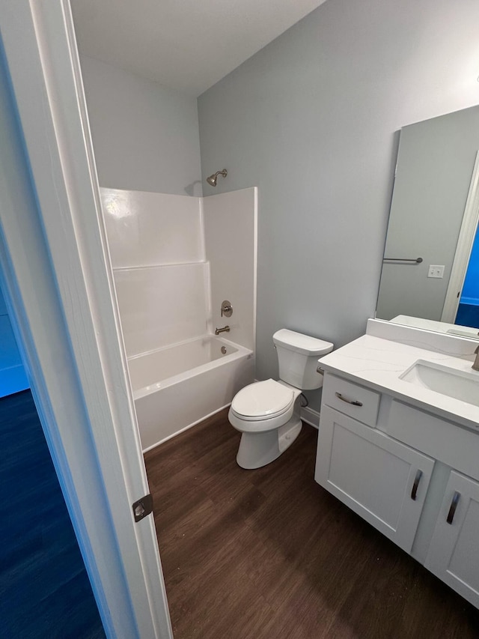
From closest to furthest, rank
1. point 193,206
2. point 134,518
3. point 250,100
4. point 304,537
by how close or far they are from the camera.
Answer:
point 134,518, point 304,537, point 250,100, point 193,206

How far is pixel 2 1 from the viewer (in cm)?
27

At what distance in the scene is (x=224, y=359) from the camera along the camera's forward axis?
2250 millimetres

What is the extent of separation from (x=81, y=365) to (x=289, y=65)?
6.98 ft

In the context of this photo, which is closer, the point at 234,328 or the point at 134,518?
the point at 134,518

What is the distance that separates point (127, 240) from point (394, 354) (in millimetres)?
2055

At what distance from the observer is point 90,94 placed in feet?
6.07

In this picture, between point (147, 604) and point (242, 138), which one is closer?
point (147, 604)

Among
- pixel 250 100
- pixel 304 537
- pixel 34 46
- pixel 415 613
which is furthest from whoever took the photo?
pixel 250 100

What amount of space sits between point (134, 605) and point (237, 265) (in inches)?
82.4

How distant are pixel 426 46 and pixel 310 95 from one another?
596 mm

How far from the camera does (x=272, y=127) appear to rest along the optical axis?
5.98 ft

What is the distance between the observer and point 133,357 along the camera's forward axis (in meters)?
2.32

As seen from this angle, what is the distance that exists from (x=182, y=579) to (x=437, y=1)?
270cm

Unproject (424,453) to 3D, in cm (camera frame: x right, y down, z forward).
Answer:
(68, 50, 99)

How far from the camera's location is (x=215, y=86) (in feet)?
6.91

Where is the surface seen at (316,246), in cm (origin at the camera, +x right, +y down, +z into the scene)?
(51, -49, 177)

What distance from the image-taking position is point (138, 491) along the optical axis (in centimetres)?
50

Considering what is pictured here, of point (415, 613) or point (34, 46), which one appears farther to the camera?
point (415, 613)

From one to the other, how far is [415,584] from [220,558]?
846 millimetres

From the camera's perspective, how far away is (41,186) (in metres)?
0.32

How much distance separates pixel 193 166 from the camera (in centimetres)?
244

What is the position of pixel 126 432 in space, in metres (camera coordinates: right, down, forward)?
(-0.19, 0.19, 0.45)
